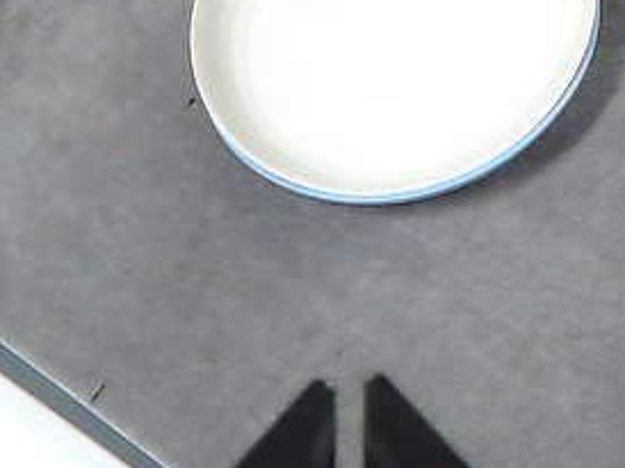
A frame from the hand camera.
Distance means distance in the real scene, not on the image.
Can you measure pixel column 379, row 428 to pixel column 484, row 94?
38.5 centimeters.
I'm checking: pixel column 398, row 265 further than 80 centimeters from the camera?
Nope.
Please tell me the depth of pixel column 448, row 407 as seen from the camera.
43.1 centimeters.
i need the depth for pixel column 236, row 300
48.3 centimeters.
